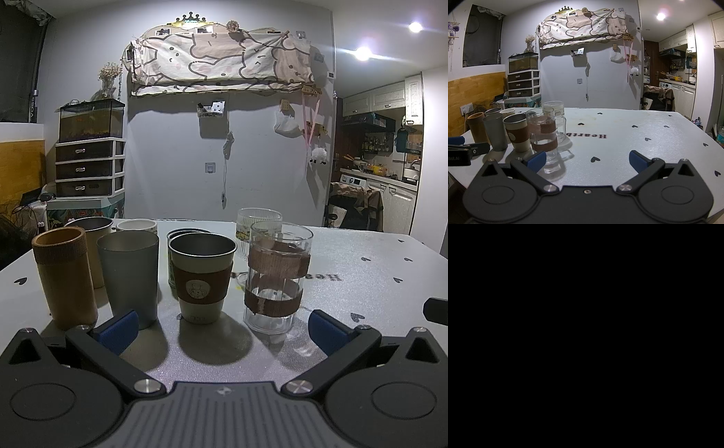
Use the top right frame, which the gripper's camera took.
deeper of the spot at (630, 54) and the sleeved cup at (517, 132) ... spot at (630, 54)
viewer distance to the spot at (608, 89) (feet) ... 4.4
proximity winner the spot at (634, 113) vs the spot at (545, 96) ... spot at (634, 113)
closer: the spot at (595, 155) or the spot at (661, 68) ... spot at (595, 155)
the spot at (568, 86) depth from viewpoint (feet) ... 4.5
